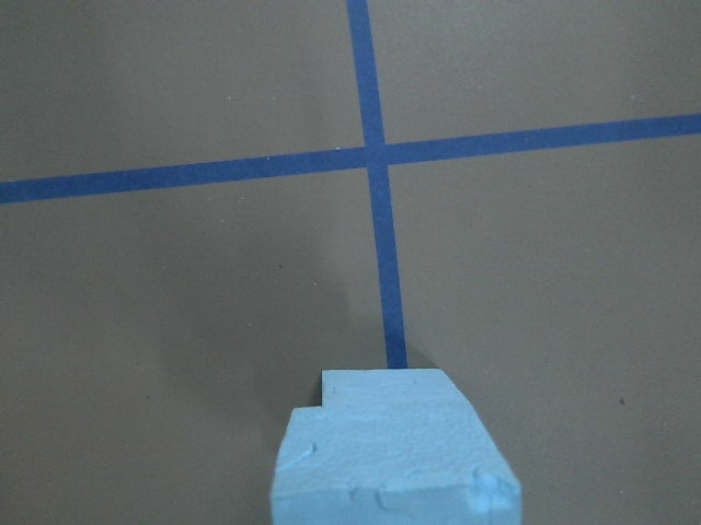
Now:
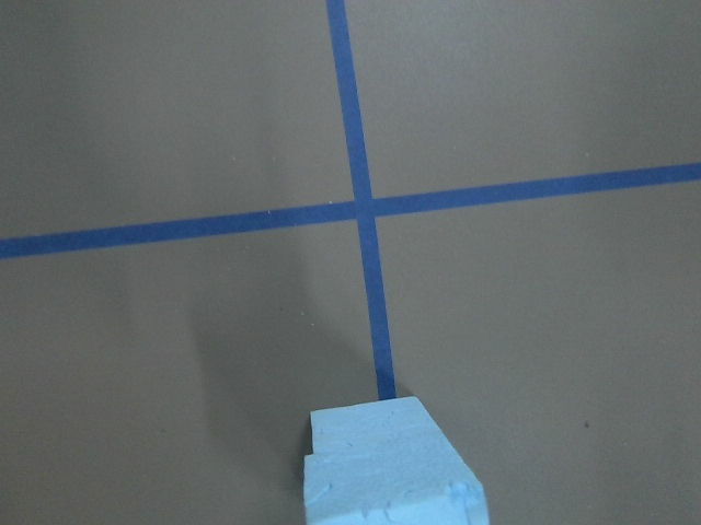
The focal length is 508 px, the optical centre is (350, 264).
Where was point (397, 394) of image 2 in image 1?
[408, 359]
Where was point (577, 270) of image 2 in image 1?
[617, 229]
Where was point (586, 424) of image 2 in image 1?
[621, 402]
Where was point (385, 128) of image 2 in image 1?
[400, 64]
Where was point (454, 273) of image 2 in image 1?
[475, 230]
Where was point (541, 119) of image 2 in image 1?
[580, 55]
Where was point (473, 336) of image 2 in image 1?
[496, 300]
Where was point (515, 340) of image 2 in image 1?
[543, 306]
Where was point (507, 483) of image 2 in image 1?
[529, 464]
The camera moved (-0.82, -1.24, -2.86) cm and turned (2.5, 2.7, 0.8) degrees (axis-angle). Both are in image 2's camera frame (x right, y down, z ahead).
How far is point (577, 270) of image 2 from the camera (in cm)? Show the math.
Same point in image 1: (617, 229)
Lens distortion: small
With the camera's turn undone = (617, 229) rotated by (-2.5, -2.7, -0.8) degrees = (586, 248)
Disparity in y = 248 - 270 = -22 px
Pixels from centre = 248 - 264 = -16 px
Depth = (focal length * move down - pixels from centre * move ahead) / disparity = (508 * (-1.24) - (-16) * (-2.86)) / (-22) = (-629.92 - 45.76) / (-22) = -675.68 / (-22) = 30.7 cm
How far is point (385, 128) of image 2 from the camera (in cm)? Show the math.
Same point in image 1: (400, 64)
Lens distortion: small
With the camera's turn undone = (400, 64) rotated by (-2.5, -2.7, -0.8) degrees = (373, 89)
Disparity in y = 89 - 128 = -39 px
Pixels from centre = 89 - 264 = -175 px
Depth = (focal length * move down - pixels from centre * move ahead) / disparity = (508 * (-1.24) - (-175) * (-2.86)) / (-39) = (-629.92 - 500.5) / (-39) = -1130.42 / (-39) = 29.0 cm
